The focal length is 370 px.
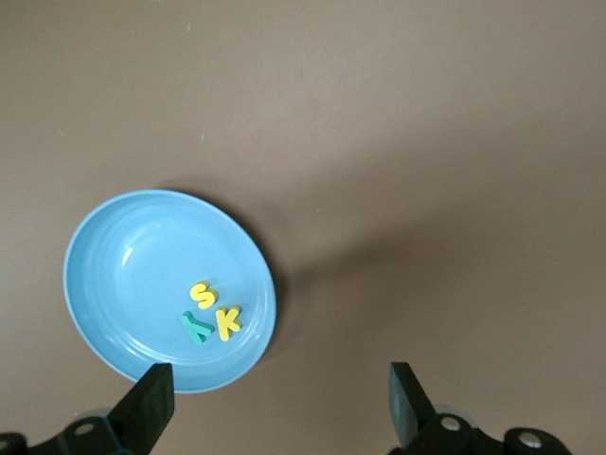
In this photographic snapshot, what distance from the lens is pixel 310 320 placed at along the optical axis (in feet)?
1.13

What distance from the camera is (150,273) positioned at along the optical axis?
0.34 meters

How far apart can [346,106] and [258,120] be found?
72 millimetres

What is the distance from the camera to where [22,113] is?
0.32 m

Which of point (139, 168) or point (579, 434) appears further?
point (579, 434)

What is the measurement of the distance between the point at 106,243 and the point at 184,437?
0.744 feet

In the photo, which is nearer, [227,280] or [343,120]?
[343,120]

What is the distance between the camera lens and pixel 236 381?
1.214 ft

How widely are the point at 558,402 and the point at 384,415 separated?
0.16 meters

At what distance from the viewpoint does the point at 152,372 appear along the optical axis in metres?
0.14

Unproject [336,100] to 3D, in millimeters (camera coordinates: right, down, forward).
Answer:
(25, -105, 293)

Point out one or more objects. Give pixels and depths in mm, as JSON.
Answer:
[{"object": "blue plate", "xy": [115, 285], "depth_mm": 347}]

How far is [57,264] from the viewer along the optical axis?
1.170 ft

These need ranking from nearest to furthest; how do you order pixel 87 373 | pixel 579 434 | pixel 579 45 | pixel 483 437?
pixel 483 437
pixel 579 45
pixel 579 434
pixel 87 373

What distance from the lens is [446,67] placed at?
0.916ft

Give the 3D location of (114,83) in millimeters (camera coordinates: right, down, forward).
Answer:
(-162, -125, 307)

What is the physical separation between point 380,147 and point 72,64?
0.877 ft

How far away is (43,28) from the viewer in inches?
11.88
